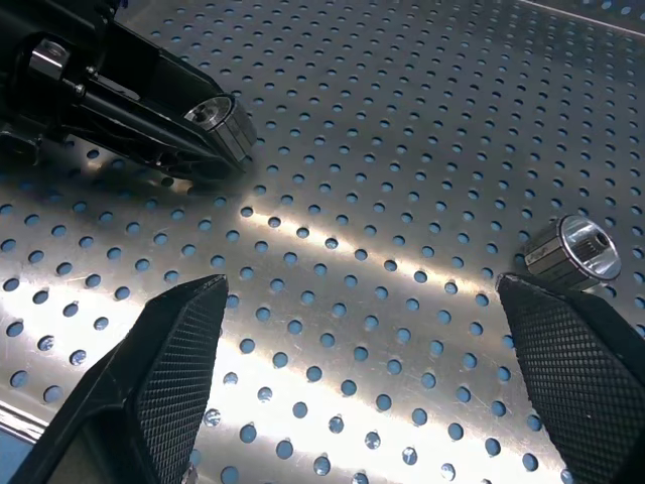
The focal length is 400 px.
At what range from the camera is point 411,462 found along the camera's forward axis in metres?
0.175

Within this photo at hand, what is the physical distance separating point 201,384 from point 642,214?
30.8 cm

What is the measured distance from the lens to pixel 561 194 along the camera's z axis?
0.876 feet

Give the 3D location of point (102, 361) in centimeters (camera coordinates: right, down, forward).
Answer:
(-3.6, 2.0, 6.6)

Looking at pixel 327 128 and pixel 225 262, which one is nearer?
pixel 225 262

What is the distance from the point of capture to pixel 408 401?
186 mm

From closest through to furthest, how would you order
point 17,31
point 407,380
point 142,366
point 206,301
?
point 142,366 → point 206,301 → point 17,31 → point 407,380

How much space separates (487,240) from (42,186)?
0.259 metres

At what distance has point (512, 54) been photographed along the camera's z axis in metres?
0.350

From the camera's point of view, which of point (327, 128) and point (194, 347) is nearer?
point (194, 347)

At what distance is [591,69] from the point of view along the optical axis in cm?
35.1

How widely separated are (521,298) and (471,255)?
0.472 feet

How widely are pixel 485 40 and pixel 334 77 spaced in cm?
16.0

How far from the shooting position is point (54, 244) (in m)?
0.208

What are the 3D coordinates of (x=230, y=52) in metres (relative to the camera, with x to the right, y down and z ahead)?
(-0.066, -0.145, 0.305)

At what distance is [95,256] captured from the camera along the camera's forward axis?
0.207 meters

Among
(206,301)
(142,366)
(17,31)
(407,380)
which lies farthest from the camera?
(407,380)

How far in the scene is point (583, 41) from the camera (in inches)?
14.62

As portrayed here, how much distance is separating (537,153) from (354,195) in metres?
0.146

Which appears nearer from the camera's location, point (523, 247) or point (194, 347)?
point (194, 347)

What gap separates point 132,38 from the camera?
196mm

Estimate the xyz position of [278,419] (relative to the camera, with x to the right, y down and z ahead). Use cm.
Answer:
(-1.7, 8.1, 18.0)

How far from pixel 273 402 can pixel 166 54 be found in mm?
185
